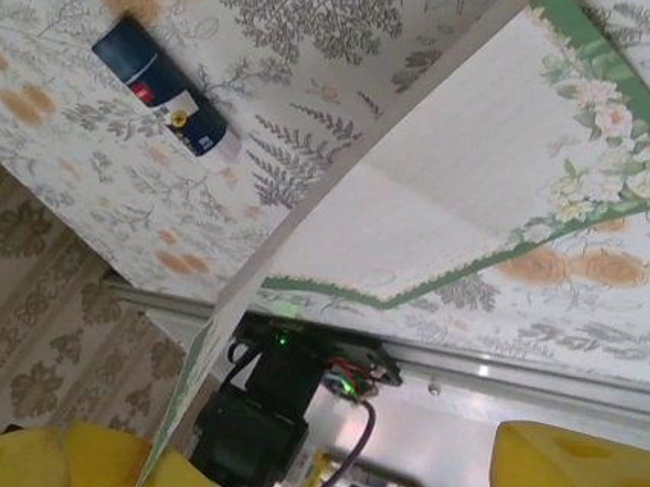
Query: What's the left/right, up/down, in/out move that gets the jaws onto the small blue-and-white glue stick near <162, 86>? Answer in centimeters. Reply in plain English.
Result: To touch the small blue-and-white glue stick near <162, 86>, the robot must shift its gripper 5.8 centimetres to the left, 0.4 centimetres up and 25.0 centimetres forward.
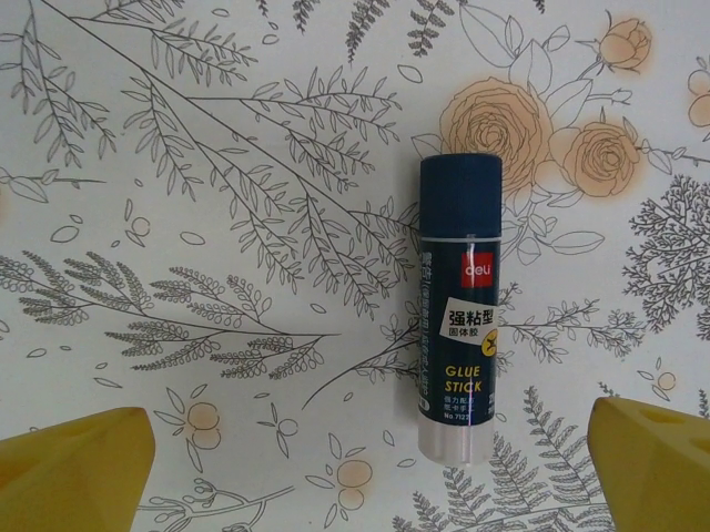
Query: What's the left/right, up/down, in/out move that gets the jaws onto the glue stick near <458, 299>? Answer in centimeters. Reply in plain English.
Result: To touch the glue stick near <458, 299>, the robot must shift its gripper 2.8 centimetres to the right, 0.7 centimetres up and 4.2 centimetres forward.
